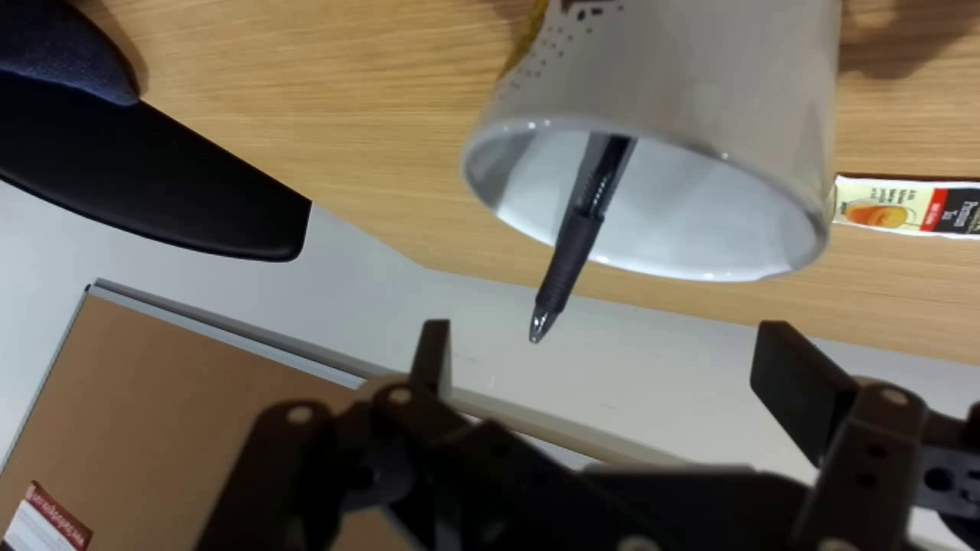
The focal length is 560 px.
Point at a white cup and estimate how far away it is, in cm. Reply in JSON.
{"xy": [734, 83], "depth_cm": 11.4}
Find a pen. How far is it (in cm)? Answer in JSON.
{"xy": [570, 249], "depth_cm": 17.8}
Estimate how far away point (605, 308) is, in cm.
70.8
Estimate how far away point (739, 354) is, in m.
0.615
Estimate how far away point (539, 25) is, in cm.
13.5
